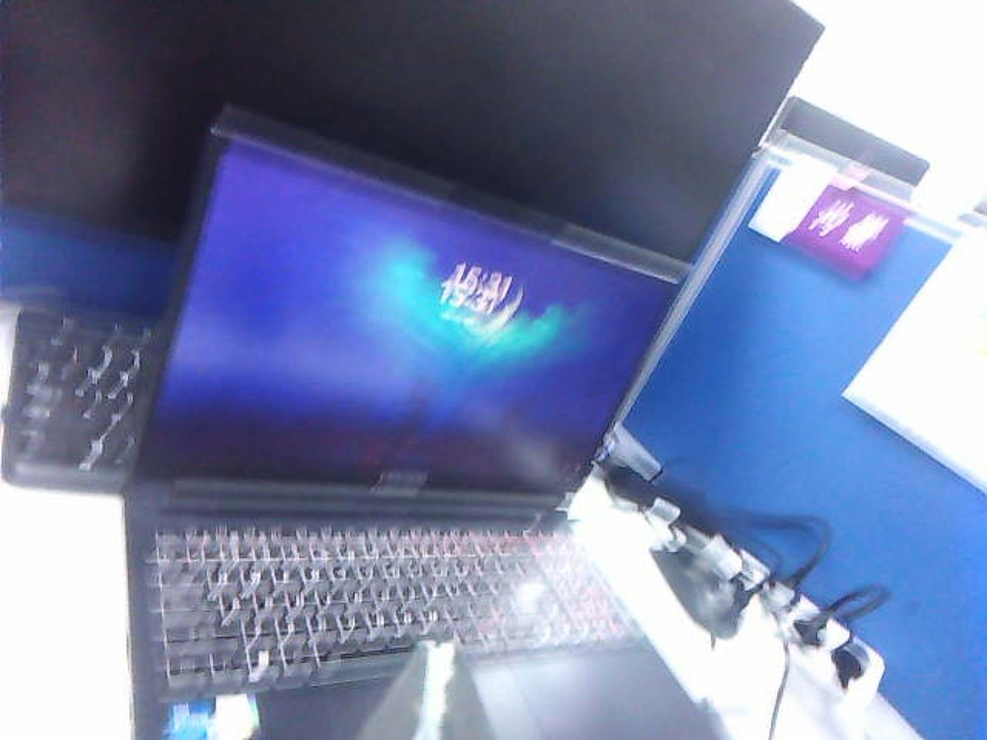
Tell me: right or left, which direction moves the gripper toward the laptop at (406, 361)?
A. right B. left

B. left

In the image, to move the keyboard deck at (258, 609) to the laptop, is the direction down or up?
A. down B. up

B. up

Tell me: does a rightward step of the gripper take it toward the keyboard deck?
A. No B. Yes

A. No

